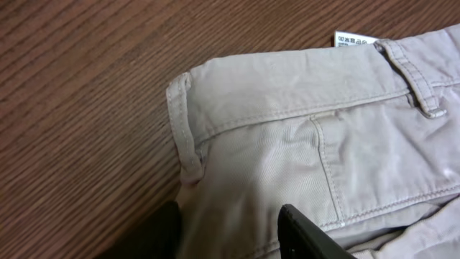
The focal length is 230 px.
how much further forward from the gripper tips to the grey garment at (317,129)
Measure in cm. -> 4.0
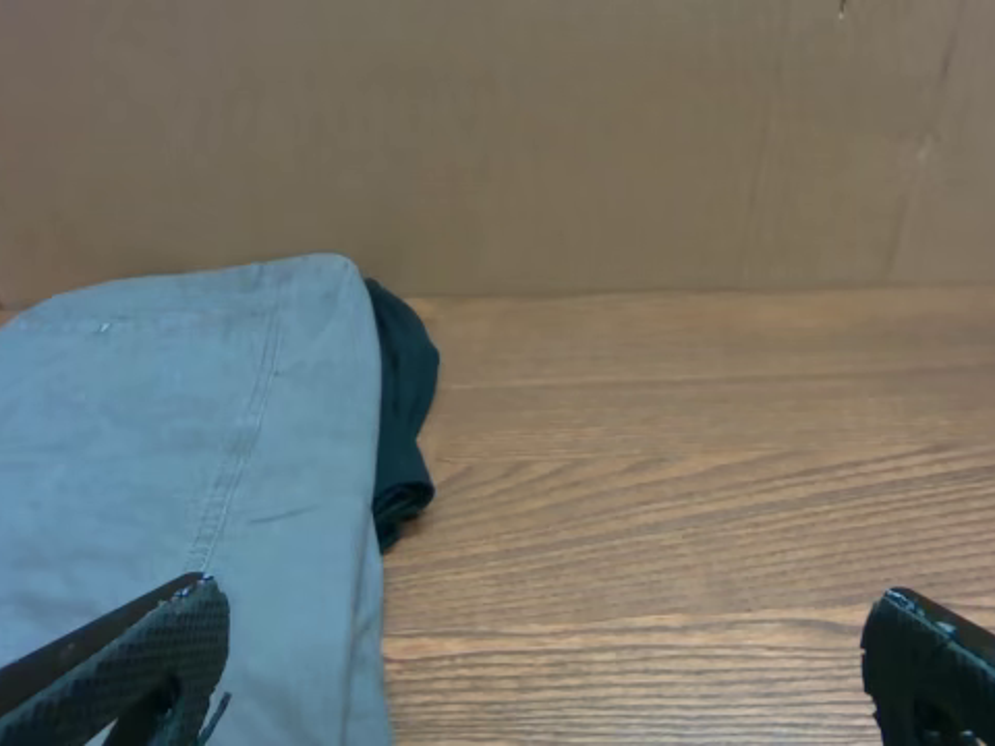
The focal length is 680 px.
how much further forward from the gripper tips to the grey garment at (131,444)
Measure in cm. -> 23.4
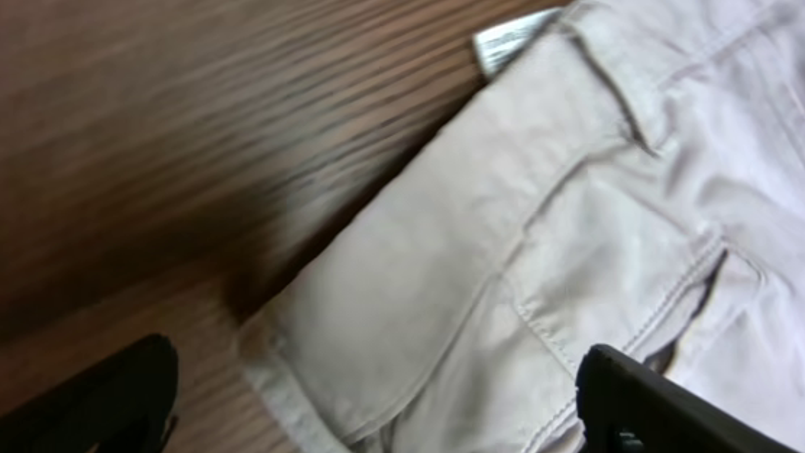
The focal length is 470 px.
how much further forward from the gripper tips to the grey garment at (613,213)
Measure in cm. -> 6.2
